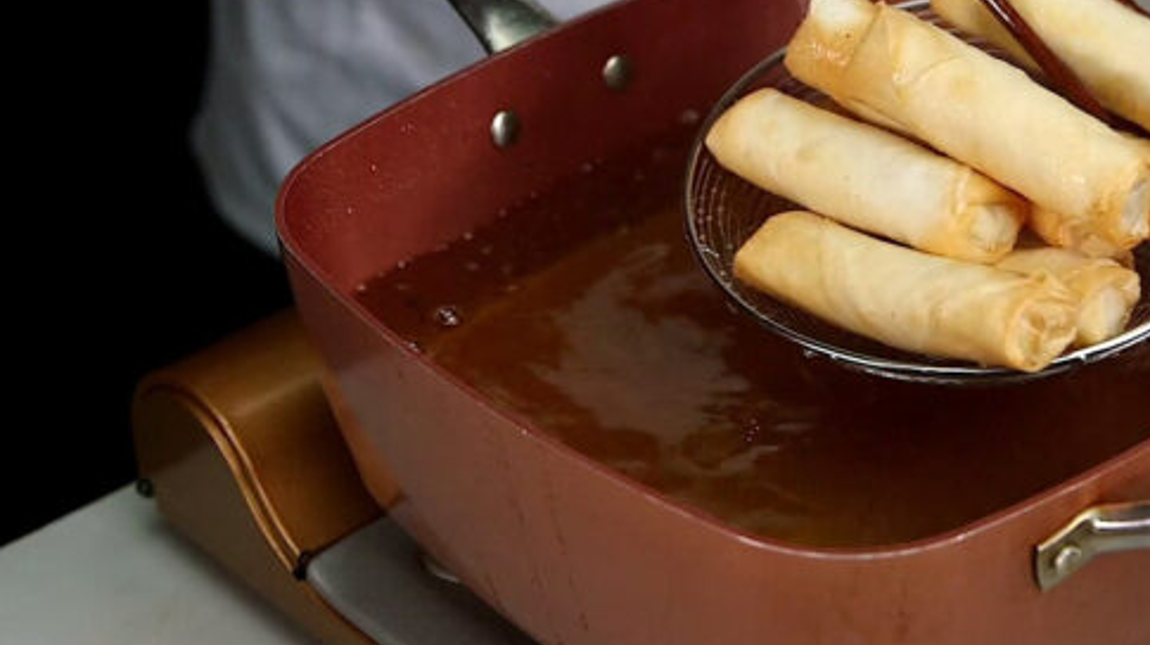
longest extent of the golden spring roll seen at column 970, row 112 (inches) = 4.1
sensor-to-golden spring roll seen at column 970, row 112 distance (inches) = 38.3
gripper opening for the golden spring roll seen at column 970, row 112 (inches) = 1.1
